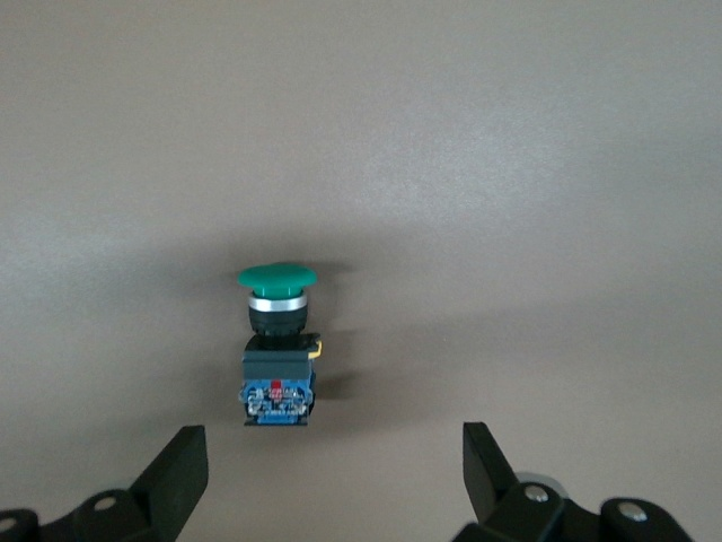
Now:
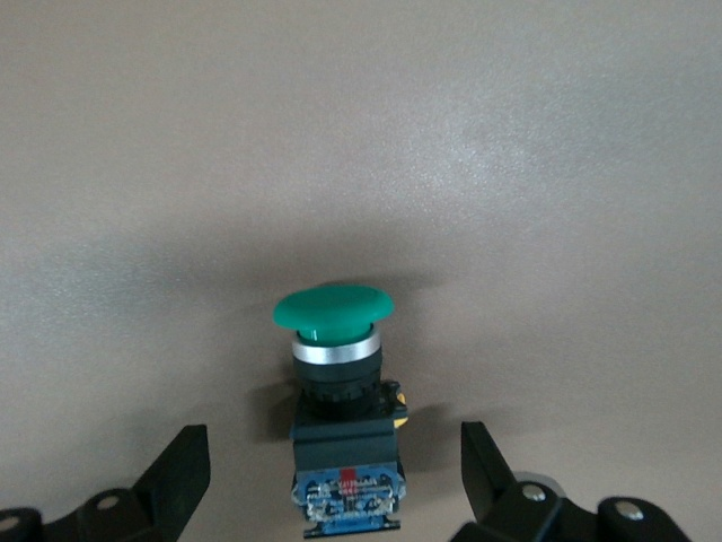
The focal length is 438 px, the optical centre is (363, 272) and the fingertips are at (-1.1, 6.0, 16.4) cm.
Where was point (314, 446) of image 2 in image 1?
[255, 364]
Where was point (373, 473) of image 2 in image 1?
[292, 386]
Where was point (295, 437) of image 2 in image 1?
[244, 357]
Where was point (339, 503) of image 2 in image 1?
[268, 403]
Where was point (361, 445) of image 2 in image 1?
[287, 366]
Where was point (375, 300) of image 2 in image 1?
[305, 274]
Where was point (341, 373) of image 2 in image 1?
[277, 318]
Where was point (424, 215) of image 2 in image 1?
[349, 223]
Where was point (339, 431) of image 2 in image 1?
[273, 356]
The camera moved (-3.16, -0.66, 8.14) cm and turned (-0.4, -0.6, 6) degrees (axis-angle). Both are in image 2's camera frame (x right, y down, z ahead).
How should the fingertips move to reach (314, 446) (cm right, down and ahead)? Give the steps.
In image 1: (255, 364)
Lens distortion: small
Without the rotation = (255, 364) rotated by (0.4, 0.6, -6) degrees = (270, 371)
Shift in y = 371 - 446 = -75 px
Pixels from centre = 371 - 272 = 99 px
Depth = (focal length × move down - pixels from centre × move ahead) / shift = (438 × (-0.66) - 99 × 8.14) / (-75) = (-289.08 - 805.86) / (-75) = -1094.94 / (-75) = 14.6 cm
Right of the camera = (x - centre x) × depth / focal length = (314 - 363) × 14.6 / 438 = -1.6 cm
Down from the camera = (y - centre y) × depth / focal length = (446 - 272) × 14.6 / 438 = 5.8 cm
Offset = (right, down, depth) - fingertips = (-1.6, 5.8, 14.6) - (-1.1, 6.0, 16.4) = (-0.5, -0.2, -1.8) cm
Between the fingers? yes
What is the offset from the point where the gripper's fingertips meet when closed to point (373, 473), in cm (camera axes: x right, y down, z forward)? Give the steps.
In image 1: (292, 386)
Lens distortion: small
Without the rotation = (292, 386) rotated by (0.4, 0.6, -6) degrees = (309, 389)
Shift in y = 389 - 473 = -84 px
Pixels from centre = 389 - 272 = 117 px
Depth = (focal length × move down - pixels from centre × move ahead) / shift = (438 × (-0.66) - 117 × 8.14) / (-84) = (-289.08 - 952.38) / (-84) = -1241.46 / (-84) = 14.8 cm
Right of the camera = (x - centre x) × depth / focal length = (373 - 363) × 14.8 / 438 = 0.3 cm
Down from the camera = (y - centre y) × depth / focal length = (473 - 272) × 14.8 / 438 = 6.8 cm
Offset = (right, down, depth) - fingertips = (0.3, 6.8, 14.8) - (-1.1, 6.0, 16.4) = (1.4, 0.8, -1.6) cm
Between the fingers? yes
